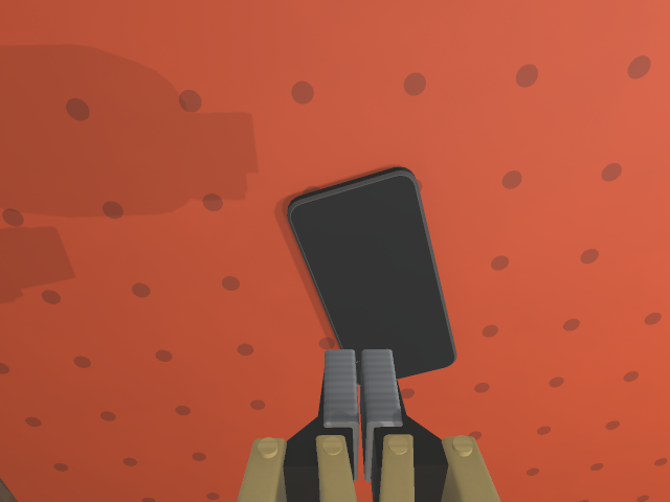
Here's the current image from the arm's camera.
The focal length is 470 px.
What distance separates the phone at <376, 269> from the camera (millimeters)? Tell me briefly. Close to 263 millimetres.
distance from camera to the point at <661, 269> (millimeters)? Tell me briefly. 281 millimetres or so.
I need to know which is nearer the camera, the point at <597, 10> or the point at <205, 454>. Tell me briefly. The point at <597, 10> is the nearer one.
